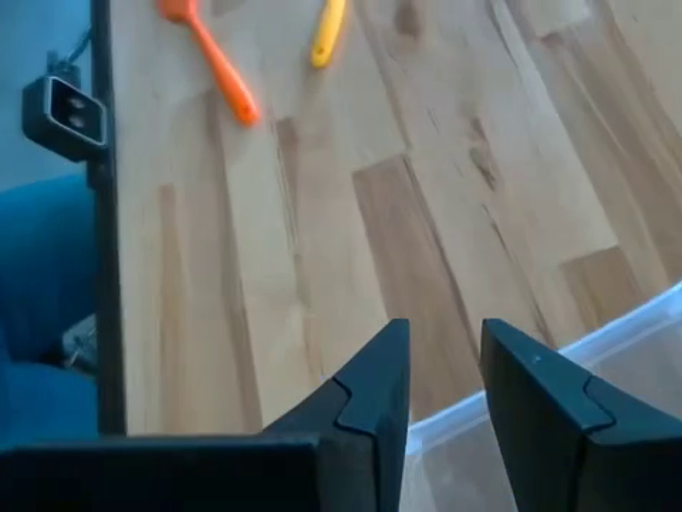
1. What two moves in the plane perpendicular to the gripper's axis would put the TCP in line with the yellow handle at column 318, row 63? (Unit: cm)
7.4 centimeters to the left; 7.0 centimeters up.
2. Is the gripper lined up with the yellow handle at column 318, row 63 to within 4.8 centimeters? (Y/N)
N.
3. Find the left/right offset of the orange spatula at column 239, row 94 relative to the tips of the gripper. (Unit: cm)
13.5 centimeters to the left.
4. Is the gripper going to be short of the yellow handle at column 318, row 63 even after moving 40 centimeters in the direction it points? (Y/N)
N.
